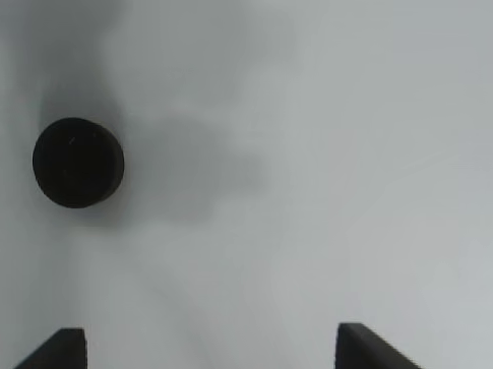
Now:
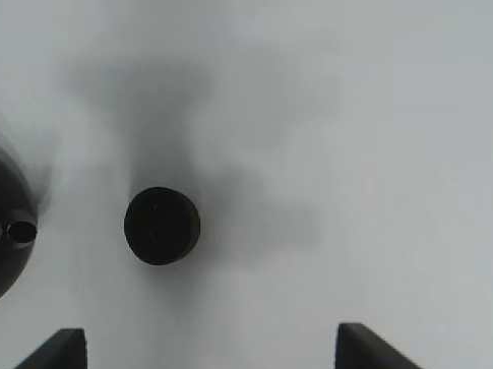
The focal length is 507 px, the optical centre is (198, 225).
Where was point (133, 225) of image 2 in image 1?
[44, 161]
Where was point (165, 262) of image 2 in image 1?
[82, 205]
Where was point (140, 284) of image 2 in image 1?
[50, 227]
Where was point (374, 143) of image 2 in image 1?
[321, 90]
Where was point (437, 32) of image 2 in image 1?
out of view
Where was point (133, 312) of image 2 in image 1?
[41, 258]
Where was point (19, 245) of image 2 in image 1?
out of view
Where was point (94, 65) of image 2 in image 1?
out of view
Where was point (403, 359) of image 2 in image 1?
on the gripper
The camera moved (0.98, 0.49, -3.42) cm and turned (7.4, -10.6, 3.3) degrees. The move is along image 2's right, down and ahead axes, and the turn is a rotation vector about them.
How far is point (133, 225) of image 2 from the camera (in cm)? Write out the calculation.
Same point in image 1: (44, 161)
Lens distortion: small
Without the rotation = (44, 161) rotated by (-7.4, 10.6, -3.3) degrees = (141, 234)
Shift in y = 234 - 225 = 9 px, too small to triangulate
Depth ≈ 33.7 cm
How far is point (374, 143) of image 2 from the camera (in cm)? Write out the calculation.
Same point in image 1: (321, 90)
Lens distortion: small
Without the rotation = (321, 90) rotated by (-7.4, 10.6, -3.3) degrees = (415, 142)
Shift in x = 415 - 374 = 41 px
Pixels from centre = 415 - 198 = 217 px
Depth = (focal length * move right - pixels from centre * move ahead) / shift = (507 * 0.98 - 217 * (-3.42)) / 41 = (496.86 - (-742.14)) / 41 = 1239 / 41 = 30.2 cm
